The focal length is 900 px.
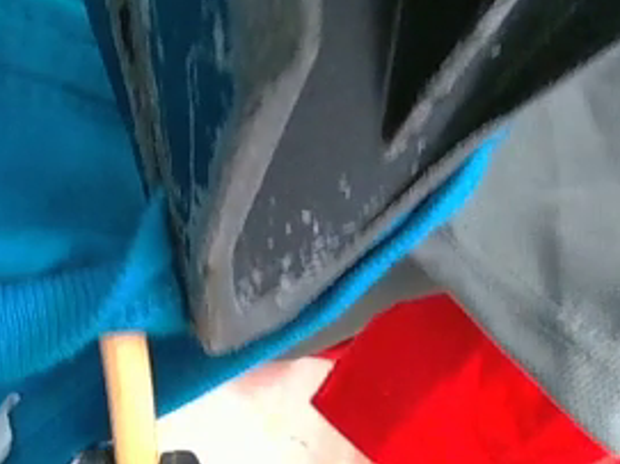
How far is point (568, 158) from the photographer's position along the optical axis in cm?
25.0

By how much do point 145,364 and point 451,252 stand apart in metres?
0.133

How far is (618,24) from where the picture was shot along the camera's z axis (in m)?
0.094

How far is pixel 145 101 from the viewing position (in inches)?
3.48

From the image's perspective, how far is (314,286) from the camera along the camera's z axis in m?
0.111

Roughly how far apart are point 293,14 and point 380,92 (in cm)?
3.5

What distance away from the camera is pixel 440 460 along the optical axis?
30.6 centimetres

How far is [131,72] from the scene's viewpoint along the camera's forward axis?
0.087 meters

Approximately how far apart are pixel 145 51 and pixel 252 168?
0.015 m

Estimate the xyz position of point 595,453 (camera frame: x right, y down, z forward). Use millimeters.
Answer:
(89, 70, 291)

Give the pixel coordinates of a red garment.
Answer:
(470, 396)

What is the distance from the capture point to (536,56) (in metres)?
0.099

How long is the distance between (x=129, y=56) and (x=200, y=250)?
0.020m

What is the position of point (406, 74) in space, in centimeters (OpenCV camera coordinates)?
(0.8, -1.4, 8.5)

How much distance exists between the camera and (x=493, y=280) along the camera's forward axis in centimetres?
22.8
